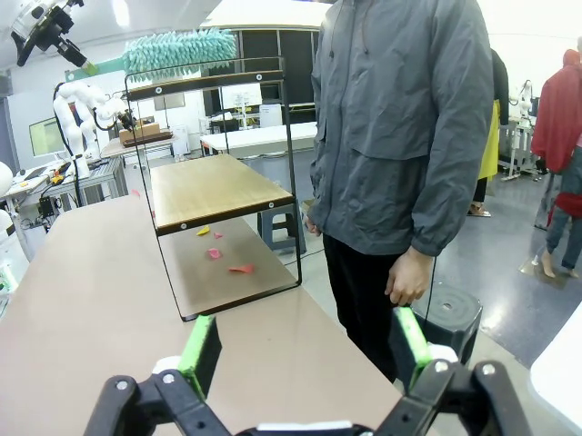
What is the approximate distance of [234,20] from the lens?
526.7 cm

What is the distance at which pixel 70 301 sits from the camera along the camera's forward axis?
52.6 cm

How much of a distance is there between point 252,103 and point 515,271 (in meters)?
4.900

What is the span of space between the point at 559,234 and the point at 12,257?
275.8 cm

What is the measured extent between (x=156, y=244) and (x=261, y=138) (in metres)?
1.461

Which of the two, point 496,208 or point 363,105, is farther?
point 496,208

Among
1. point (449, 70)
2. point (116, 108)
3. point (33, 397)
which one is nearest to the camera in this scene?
point (33, 397)

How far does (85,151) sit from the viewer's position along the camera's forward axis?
2.309 metres

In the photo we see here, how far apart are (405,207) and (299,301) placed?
26.8cm

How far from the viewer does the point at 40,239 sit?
6.662ft

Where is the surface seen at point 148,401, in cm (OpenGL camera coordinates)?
(-4.3, -5.3, -8.3)

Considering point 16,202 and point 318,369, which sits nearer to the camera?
point 318,369

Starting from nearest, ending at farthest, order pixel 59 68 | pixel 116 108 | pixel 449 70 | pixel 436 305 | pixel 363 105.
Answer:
pixel 449 70 < pixel 363 105 < pixel 436 305 < pixel 116 108 < pixel 59 68

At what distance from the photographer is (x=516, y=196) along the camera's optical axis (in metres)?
3.092

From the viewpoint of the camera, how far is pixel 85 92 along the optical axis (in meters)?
2.041

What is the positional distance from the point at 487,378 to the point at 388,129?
20.51 inches

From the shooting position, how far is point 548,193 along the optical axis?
2.234 meters

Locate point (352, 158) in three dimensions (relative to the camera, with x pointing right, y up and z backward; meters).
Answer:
(0.120, 0.135, -0.628)

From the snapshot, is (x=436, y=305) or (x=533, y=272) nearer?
(x=436, y=305)

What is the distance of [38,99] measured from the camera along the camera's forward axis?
4156 millimetres

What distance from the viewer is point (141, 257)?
2.216 feet

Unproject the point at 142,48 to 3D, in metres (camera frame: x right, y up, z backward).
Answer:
(-0.329, 0.394, -0.595)

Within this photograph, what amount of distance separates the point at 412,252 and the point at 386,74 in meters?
0.314
